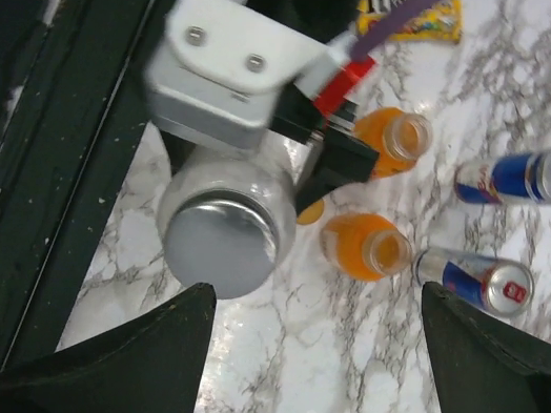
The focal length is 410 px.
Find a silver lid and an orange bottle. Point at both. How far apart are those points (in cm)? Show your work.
Silver lid: pixel (221, 242), depth ≈ 19.0 cm
Orange bottle: pixel (362, 244), depth ≈ 35.6 cm
Difference in the image plane ≈ 7.7 cm
Depth difference = 35.6 − 19.0 = 16.6 cm
Straight-line distance = √(difference in the image plane² + depth difference²) = √(7.7² + 16.6²) = 18.3 cm
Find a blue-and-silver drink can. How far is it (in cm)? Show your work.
Location: (546, 178)
Edges: (518, 153), (518, 203)
Apparent span = 203 − 153 = 50 px
Actual span ≈ 4.7 cm
Depth = focal length × actual span ÷ apparent span = 410 × 4.7 ÷ 50 = 38.5 cm
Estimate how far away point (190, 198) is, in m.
0.186
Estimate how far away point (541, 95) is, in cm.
51.4
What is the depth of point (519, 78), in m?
0.502
